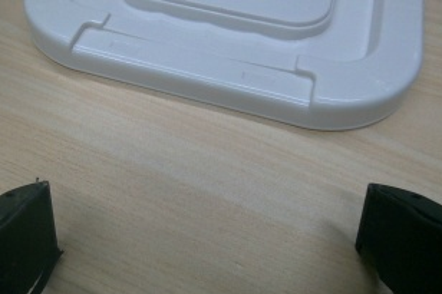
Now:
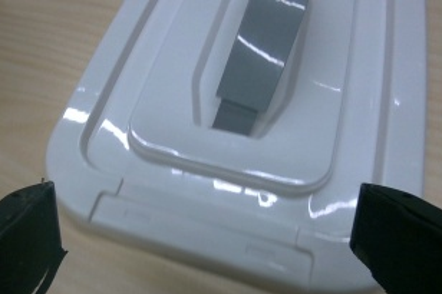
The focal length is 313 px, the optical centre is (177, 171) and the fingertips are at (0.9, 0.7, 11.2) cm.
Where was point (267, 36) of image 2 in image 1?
out of view
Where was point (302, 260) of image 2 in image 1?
[302, 82]
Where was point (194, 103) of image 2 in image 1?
out of view
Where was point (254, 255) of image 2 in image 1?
[251, 80]
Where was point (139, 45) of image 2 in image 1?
out of view
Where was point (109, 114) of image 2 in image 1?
out of view
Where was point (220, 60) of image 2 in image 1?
out of view
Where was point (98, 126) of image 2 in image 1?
out of view
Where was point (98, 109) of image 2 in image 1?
out of view
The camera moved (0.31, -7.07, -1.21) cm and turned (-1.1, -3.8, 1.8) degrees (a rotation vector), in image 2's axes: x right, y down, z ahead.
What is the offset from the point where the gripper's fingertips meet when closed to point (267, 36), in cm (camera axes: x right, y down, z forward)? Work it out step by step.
Same point in image 1: out of view, so can't triangulate
Depth ≈ 14.2 cm
Right of the camera = (x - centre x) * depth / focal length = (267 - 177) * 14.2 / 313 = 4.1 cm
Down from the camera = (y - centre y) * depth / focal length = (36 - 171) * 14.2 / 313 = -6.1 cm
Offset = (right, down, depth) - fingertips = (4.1, -6.1, 14.2) - (0.9, 0.7, 11.2) = (3.2, -6.8, 3.0) cm
Between the fingers? no
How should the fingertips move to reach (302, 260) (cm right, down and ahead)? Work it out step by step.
Same point in image 1: (302, 82)
Lens distortion: small
Corrected for the turn = (302, 82) rotated by (1.1, 3.8, -1.8) degrees = (324, 68)
Disparity in y = 68 - 260 = -192 px
Pixels from centre = 68 - 171 = -103 px
Depth = (focal length * move down - pixels from centre * move ahead) / disparity = (313 * (-7.07) - (-103) * (-1.21)) / (-192) = (-2212.91 - 124.63) / (-192) = -2337.54 / (-192) = 12.2 cm
Right of the camera = (x - centre x) * depth / focal length = (302 - 177) * 12.2 / 313 = 4.9 cm
Down from the camera = (y - centre y) * depth / focal length = (260 - 171) * 12.2 / 313 = 3.5 cm
Offset = (right, down, depth) - fingertips = (4.9, 3.5, 12.2) - (0.9, 0.7, 11.2) = (4.0, 2.8, 1.0) cm
Between the fingers? no
